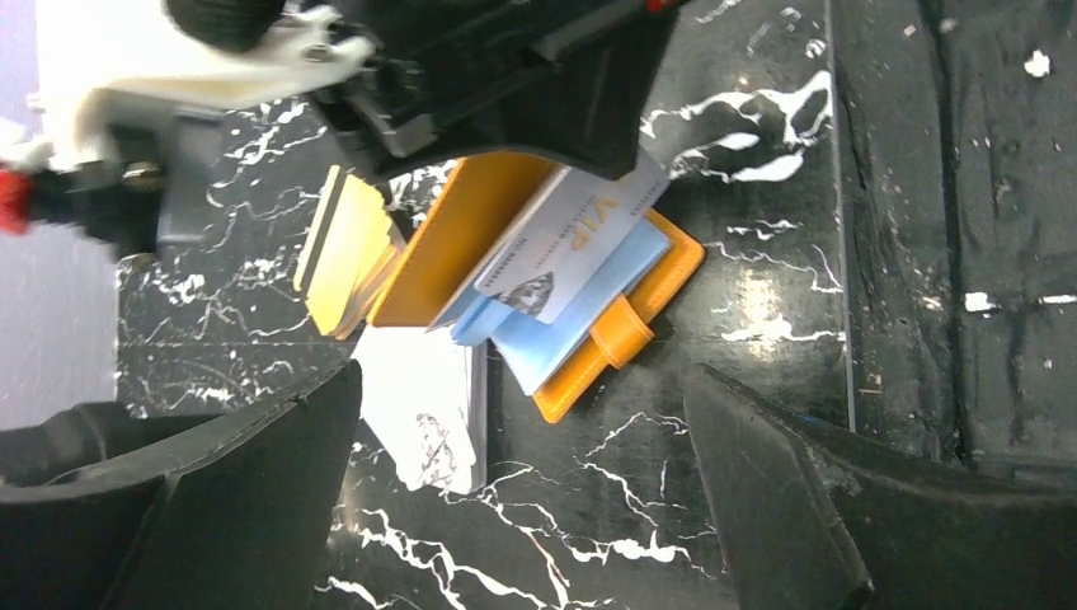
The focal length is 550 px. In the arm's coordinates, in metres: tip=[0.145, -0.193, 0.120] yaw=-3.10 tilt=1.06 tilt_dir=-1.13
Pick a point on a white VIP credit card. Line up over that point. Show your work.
White VIP credit card: pixel (540, 270)
Going straight down, the gripper lands at: (666, 362)
Offset right in the image ≈ -0.038 m
Offset up in the image ≈ 0.039 m
Image right, in the arm's axes = (cos(yaw), sin(yaw)) = (cos(-3.10), sin(-3.10)) = (-0.999, -0.042)
Image up, in the arm's axes = (-sin(yaw), cos(yaw)) = (0.042, -0.999)
Move = offset right · image right + offset up · image up = -0.038 · (-0.999, -0.042) + 0.039 · (0.042, -0.999) = (0.040, -0.037) m
Target = tip + move = (0.145, -0.193) + (0.040, -0.037) = (0.185, -0.230) m
Distance to move = √(0.040² + (-0.037)²) = 0.054 m
Lined up to begin with (within 0.02 m)? 0.054 ≥ 0.02, so no
